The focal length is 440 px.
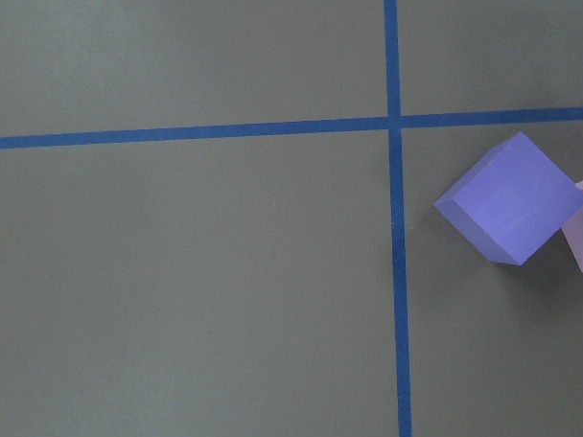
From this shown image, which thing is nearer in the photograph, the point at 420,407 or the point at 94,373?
the point at 420,407

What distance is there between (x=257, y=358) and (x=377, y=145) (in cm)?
19.6

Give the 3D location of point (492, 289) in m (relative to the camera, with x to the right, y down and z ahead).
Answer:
(0.155, 0.055, 0.342)

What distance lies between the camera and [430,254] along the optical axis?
0.347 m

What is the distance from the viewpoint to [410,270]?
0.348 m

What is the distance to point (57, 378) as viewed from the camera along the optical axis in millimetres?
373

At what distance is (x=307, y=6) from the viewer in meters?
0.361

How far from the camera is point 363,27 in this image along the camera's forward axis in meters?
0.357

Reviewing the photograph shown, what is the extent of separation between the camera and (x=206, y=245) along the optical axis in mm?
364

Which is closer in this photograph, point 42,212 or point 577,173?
point 577,173

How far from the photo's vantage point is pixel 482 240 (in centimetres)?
30.7

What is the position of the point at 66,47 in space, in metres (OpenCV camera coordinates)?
(-0.191, -0.146, 0.379)

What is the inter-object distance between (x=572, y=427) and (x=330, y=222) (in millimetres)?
241

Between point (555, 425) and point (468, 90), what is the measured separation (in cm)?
26.5

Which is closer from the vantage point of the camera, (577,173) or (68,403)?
(577,173)

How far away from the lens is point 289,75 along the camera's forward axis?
0.361 metres

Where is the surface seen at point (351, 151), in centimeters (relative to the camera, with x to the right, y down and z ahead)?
(4.8, -5.3, 35.5)

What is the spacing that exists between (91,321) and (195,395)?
0.106 metres

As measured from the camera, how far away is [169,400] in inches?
14.30

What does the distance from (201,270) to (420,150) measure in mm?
200

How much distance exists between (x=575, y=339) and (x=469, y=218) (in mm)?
142
